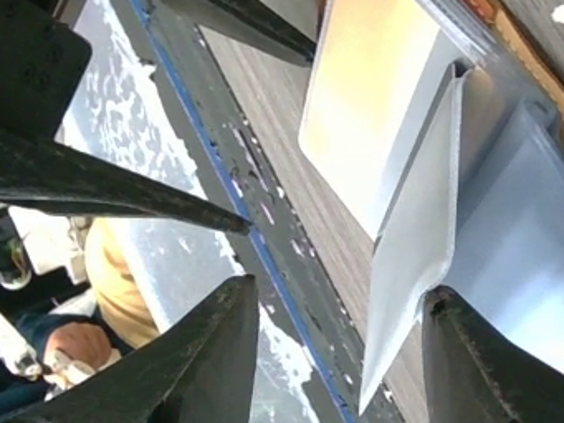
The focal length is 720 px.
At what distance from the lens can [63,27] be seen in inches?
9.13

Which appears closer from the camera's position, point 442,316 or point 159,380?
point 159,380

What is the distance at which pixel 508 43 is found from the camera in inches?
5.97

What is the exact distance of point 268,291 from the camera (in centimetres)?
38.5

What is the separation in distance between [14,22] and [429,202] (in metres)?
0.134

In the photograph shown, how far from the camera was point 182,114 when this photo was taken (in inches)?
15.88

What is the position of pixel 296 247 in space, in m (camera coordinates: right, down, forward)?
(0.008, 0.017, 0.335)

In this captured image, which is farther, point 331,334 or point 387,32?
point 331,334

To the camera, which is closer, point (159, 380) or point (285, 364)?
point (159, 380)

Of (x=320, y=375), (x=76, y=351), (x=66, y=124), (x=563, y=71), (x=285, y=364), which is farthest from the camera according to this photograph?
(x=76, y=351)

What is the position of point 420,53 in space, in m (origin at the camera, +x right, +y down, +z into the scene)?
(0.033, -0.038, 0.168)

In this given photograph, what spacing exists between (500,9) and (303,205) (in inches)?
6.47

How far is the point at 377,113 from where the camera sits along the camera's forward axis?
194 millimetres

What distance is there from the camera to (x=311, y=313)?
1.162 feet

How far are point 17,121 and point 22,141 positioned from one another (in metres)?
0.041

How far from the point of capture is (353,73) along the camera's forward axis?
0.645 ft

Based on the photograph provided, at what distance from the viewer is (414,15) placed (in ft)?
0.537

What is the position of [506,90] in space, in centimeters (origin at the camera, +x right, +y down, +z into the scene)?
(4.8, -2.6, 14.9)

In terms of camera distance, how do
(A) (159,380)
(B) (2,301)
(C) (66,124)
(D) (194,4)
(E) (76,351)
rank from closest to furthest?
1. (A) (159,380)
2. (D) (194,4)
3. (C) (66,124)
4. (E) (76,351)
5. (B) (2,301)

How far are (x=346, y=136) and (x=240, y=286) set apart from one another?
3.52 inches

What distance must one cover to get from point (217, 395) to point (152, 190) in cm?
11.6

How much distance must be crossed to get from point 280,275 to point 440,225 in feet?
0.738

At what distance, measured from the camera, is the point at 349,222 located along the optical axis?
0.271 metres
